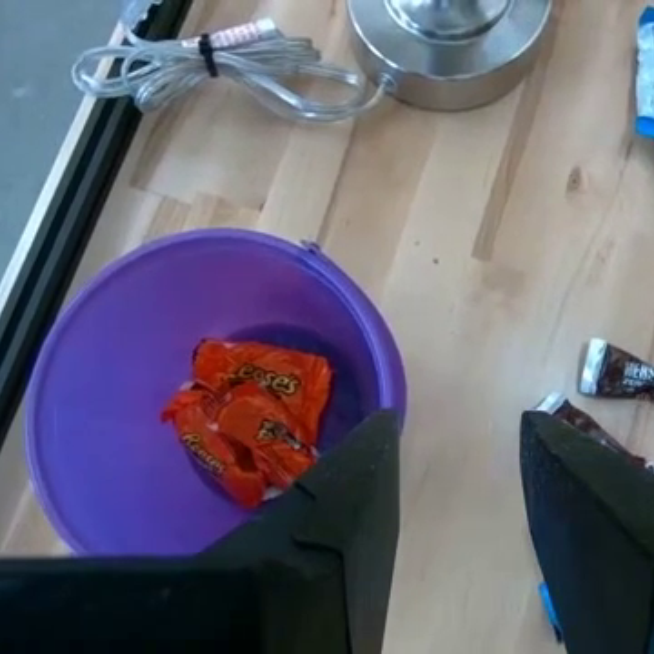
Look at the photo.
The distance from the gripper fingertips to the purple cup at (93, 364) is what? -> about 8.2 inches
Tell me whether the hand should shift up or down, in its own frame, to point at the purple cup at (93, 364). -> down
